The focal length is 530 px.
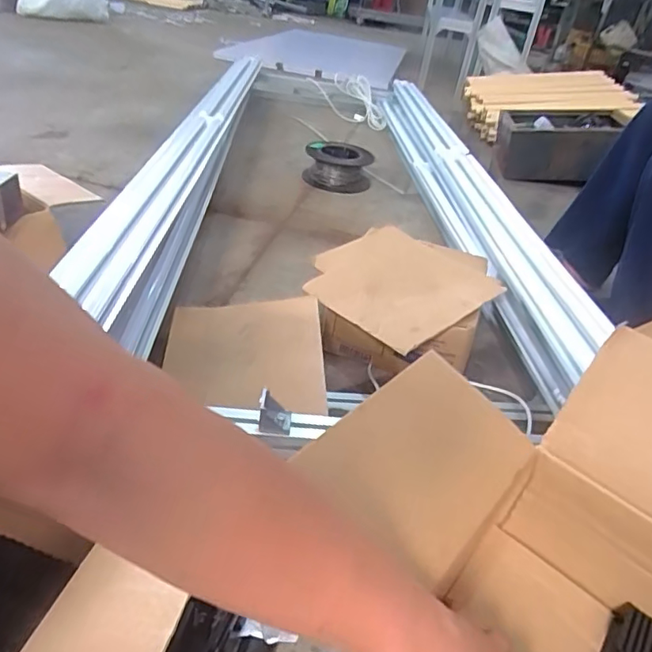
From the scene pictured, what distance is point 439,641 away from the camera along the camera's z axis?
0.326 m

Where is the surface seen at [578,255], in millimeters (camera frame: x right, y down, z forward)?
(693, -197, 1458)

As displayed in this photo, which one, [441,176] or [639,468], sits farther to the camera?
[441,176]

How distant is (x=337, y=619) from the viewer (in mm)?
275

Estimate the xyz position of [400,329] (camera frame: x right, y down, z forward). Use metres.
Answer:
(0.123, 0.004, 0.879)

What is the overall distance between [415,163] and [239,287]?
3.045 ft

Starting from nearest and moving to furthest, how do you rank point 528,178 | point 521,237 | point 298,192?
point 521,237, point 298,192, point 528,178

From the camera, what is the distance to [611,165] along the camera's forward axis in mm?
1324

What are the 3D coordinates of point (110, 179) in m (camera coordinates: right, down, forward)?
(-0.674, -0.462, 1.645)

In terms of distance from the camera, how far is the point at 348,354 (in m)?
1.011

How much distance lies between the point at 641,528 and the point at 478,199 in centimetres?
107.2

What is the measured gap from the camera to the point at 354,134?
2.427m

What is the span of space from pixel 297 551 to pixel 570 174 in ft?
7.190

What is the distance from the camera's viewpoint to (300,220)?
63.42 inches

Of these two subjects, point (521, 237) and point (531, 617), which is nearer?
point (531, 617)

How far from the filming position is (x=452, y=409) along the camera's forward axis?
0.498 m

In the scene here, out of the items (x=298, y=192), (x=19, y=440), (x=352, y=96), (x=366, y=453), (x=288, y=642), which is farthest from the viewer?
(x=352, y=96)

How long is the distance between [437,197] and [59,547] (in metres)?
1.406

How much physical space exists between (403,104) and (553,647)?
93.34 inches

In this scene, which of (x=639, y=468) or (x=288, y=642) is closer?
(x=639, y=468)

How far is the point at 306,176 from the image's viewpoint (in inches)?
72.15

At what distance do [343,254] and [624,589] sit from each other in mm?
761

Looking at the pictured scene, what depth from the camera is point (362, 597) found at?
0.934ft
